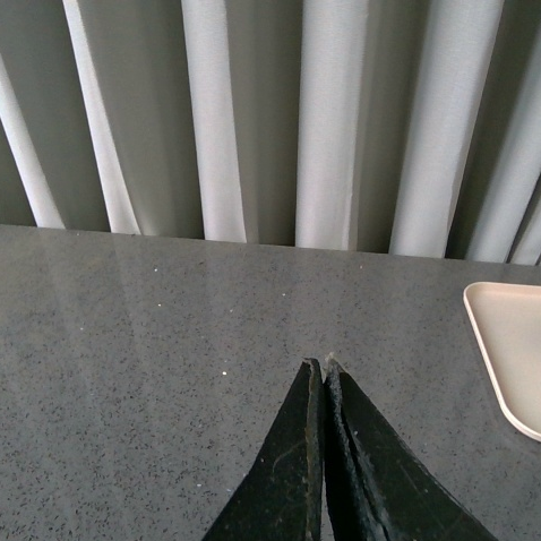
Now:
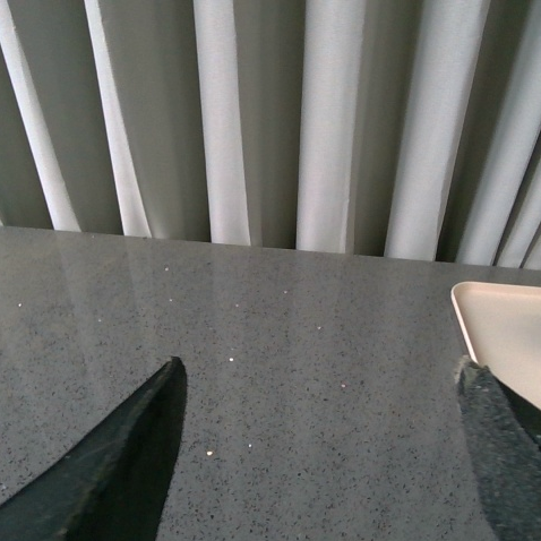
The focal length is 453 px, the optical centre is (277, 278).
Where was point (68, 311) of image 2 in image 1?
[48, 319]
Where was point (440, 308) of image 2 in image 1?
[452, 311]
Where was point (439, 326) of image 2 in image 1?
[451, 332]
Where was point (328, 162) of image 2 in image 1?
[330, 153]
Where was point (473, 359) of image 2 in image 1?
[489, 369]
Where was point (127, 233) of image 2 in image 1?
[114, 230]
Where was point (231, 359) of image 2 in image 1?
[224, 373]
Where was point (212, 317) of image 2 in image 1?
[204, 324]
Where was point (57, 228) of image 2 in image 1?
[39, 224]
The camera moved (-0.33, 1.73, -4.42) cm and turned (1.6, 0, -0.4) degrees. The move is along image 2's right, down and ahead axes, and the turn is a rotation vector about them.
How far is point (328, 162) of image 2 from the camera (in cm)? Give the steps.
Same point in image 1: (330, 153)
Lens distortion: small
With the camera's turn undone = (330, 153) rotated by (-1.6, 0, 0.4) degrees = (330, 167)
Parallax in y = 167 - 162 = 5 px, too small to triangulate
Estimated depth ≈ 58.7 cm
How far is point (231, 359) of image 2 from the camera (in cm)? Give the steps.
Same point in image 1: (224, 373)
Lens distortion: small
With the camera's turn undone = (224, 373) rotated by (-1.6, 0, 0.4) degrees = (223, 386)
Parallax in y = 386 - 359 = 27 px
Pixels from centre = 386 - 278 = 108 px
Depth = (focal length · move down - pixels from centre · move ahead) / parallax = (453 · 1.73 - 108 · (-4.42)) / 27 = (783.69 - (-477.36)) / 27 = 1261.05 / 27 = 46.7 cm
